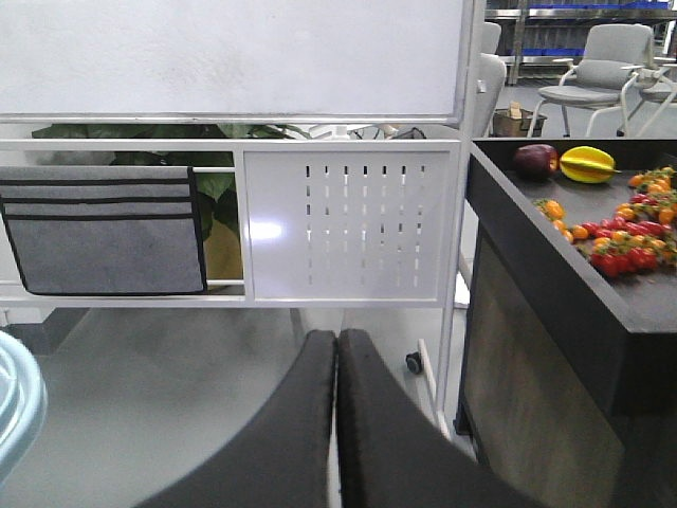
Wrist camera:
Of the surface at x=570, y=407 and the surface at x=72, y=218, is the latter farther from the camera? Yes
The surface at x=83, y=174 and the surface at x=72, y=218: distance? Round it. Around 0.10 metres
Of the surface at x=119, y=413 and the surface at x=83, y=174, which lies nearer to the camera? The surface at x=83, y=174
Is the surface at x=345, y=397 less than 0.035 metres away from where the picture was taken? No
Give the depth of the surface at x=627, y=182 relative to the camera. Round it. Around 1.03 metres
Please estimate how far the surface at x=345, y=397 lies from the surface at x=266, y=161. Round it. Around 1.00 metres
Could you work out the distance between the surface at x=570, y=407 and the surface at x=627, y=182? Round it. Around 0.51 metres
At what distance from the camera does the surface at x=266, y=161 appear? Round it. Around 1.04 metres
